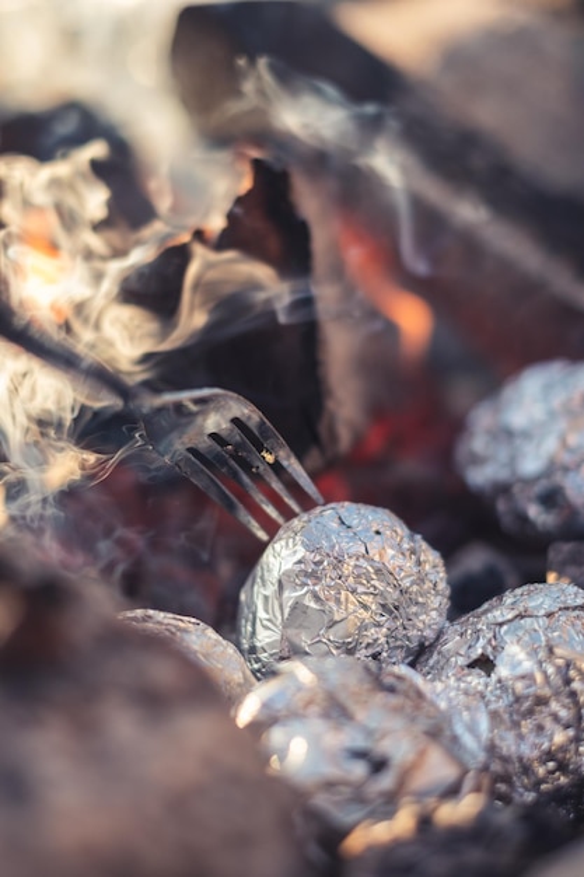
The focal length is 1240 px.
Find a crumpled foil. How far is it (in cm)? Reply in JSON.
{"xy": [353, 739], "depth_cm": 28.2}
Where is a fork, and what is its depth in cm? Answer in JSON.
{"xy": [226, 450], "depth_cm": 37.0}
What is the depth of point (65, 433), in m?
0.37
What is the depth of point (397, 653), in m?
0.34
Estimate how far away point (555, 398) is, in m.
0.43
